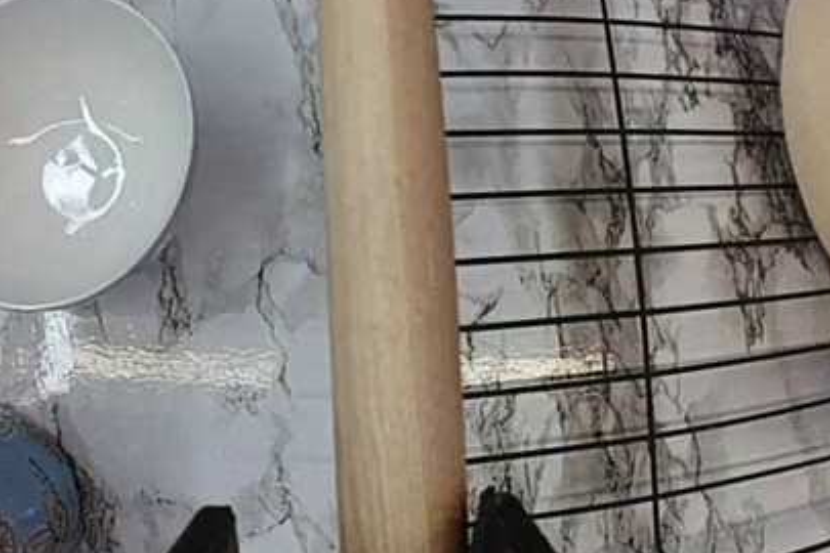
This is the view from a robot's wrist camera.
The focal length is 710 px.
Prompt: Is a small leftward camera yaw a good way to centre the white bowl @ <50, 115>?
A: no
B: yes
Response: B

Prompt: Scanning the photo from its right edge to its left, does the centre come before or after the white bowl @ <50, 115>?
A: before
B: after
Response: A

